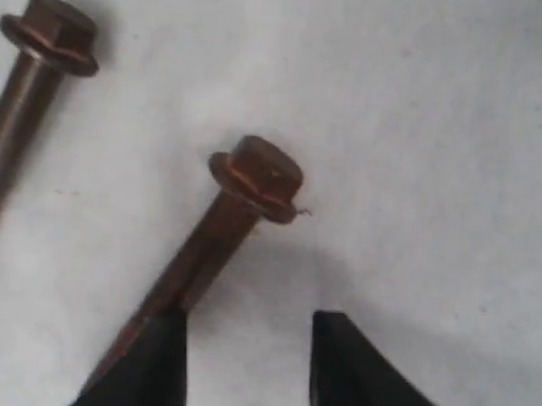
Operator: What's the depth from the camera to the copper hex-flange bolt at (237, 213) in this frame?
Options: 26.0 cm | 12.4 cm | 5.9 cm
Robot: 12.4 cm
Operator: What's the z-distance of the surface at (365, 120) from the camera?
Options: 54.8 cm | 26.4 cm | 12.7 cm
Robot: 12.7 cm
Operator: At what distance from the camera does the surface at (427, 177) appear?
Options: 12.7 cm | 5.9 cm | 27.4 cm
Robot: 12.7 cm
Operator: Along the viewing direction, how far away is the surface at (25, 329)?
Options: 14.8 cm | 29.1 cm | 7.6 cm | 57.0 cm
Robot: 14.8 cm
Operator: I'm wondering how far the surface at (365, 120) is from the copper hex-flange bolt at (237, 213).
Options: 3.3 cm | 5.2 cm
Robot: 3.3 cm
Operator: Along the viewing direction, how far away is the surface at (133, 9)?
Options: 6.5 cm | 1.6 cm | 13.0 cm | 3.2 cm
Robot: 13.0 cm
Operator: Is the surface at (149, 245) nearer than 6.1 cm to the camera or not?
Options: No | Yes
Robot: No
